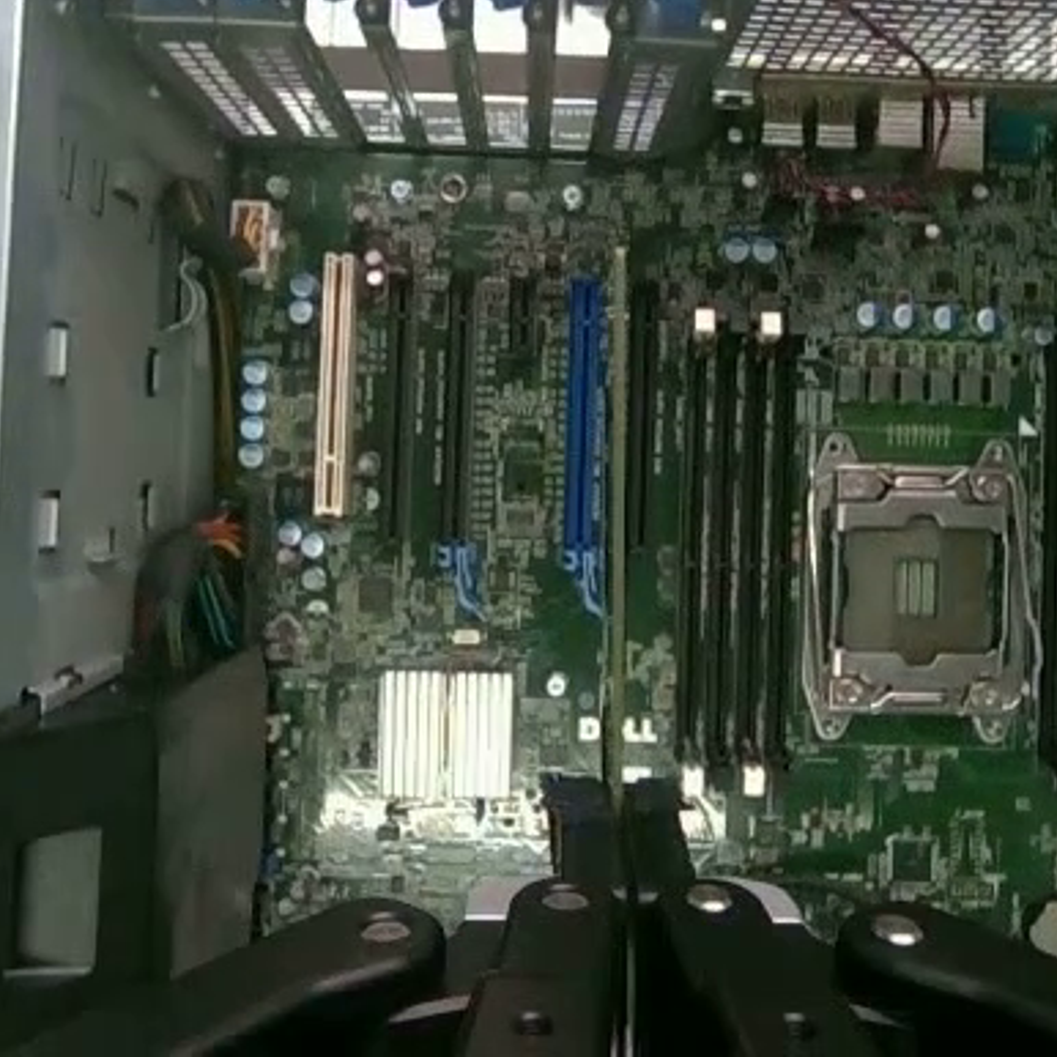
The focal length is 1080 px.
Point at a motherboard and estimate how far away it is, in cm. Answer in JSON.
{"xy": [817, 379], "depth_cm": 37.0}
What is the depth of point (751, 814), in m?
0.363
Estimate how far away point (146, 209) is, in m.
0.296
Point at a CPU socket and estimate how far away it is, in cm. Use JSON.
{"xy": [921, 592], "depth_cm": 36.6}
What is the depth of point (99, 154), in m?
0.263
